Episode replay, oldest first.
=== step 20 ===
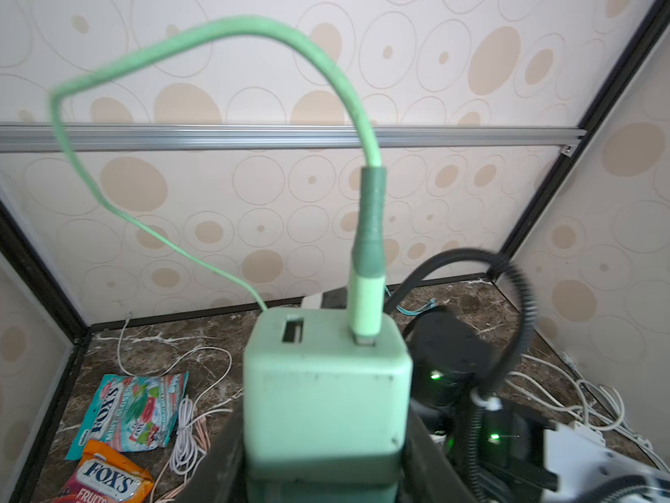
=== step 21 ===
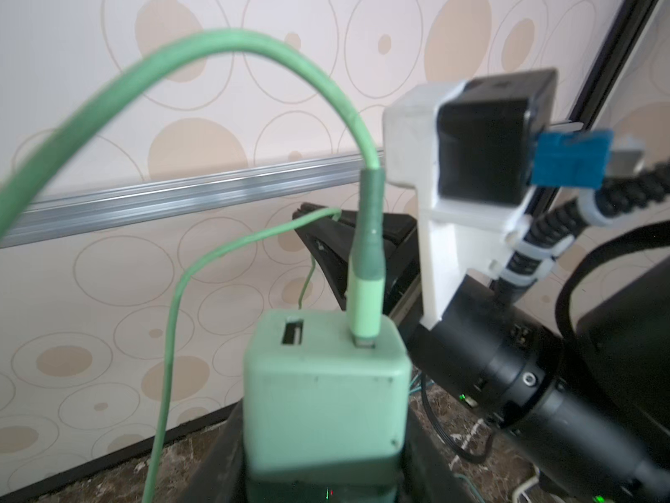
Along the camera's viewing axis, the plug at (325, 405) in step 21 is six centimetres out.
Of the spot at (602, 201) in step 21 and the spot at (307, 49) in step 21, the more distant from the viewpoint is the spot at (307, 49) in step 21.
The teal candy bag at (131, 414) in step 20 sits forty-nine centimetres from the camera.
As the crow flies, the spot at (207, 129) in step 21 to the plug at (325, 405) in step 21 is thirty-one centimetres.
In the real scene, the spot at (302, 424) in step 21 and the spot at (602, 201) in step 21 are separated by ten centimetres, point to point.
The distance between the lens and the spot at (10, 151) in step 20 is forty-one centimetres.
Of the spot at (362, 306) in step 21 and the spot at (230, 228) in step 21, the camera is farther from the spot at (230, 228) in step 21.
